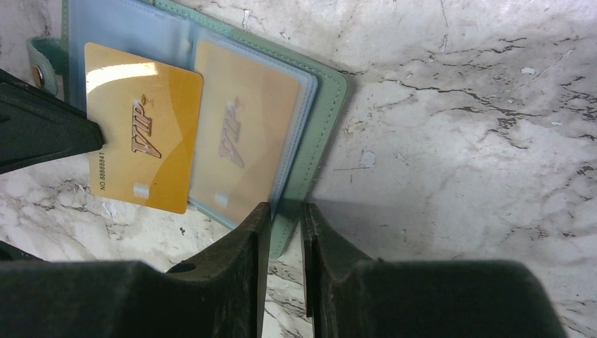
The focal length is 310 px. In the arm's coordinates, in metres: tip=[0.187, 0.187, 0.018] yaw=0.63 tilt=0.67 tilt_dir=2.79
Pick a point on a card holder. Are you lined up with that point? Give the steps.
Card holder: at (44, 47)
Spot straight below the gripper: (288, 207)
Gap right in the image ~ -0.141 m
Gap up in the image ~ 0.076 m
Image right, in the arm's axes = (cos(yaw), sin(yaw)) = (cos(0.63), sin(0.63)) = (0.808, 0.589)
Image up, in the arm's axes = (-sin(yaw), cos(yaw)) = (-0.589, 0.808)
Move = gap right * image right + gap up * image up = -0.141 * (0.808, 0.589) + 0.076 * (-0.589, 0.808) = (-0.159, -0.022) m
Target = tip + move = (0.187, 0.187) + (-0.159, -0.022) = (0.028, 0.165) m
Length of the move = sqrt((-0.159)**2 + (-0.022)**2) = 0.161 m
Lined up (within 0.02 m)? 0.161 >= 0.02, so no
